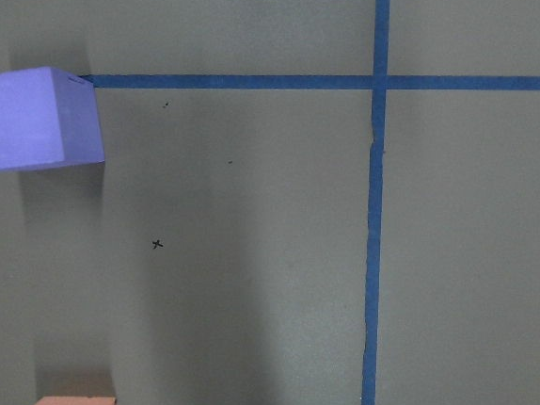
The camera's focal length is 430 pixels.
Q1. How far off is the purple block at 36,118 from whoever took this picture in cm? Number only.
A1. 27.2

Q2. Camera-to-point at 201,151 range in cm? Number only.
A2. 32.9

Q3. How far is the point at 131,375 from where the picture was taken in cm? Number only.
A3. 34.8

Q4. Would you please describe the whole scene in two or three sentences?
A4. The photo looks down on a plain grey surface with two strips of blue tape that cross near the upper right. A purple block sits at the left edge, and part of an orange-pink object shows at the bottom left. There are a few small dark marks and some soft shadows on the surface.

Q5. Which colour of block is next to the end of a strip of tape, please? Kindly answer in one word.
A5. Purple

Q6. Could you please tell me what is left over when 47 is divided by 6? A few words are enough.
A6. A remainder of 5

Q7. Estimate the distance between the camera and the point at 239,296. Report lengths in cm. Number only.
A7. 33.8

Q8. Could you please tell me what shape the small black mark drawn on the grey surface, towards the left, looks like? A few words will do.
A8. A small cross

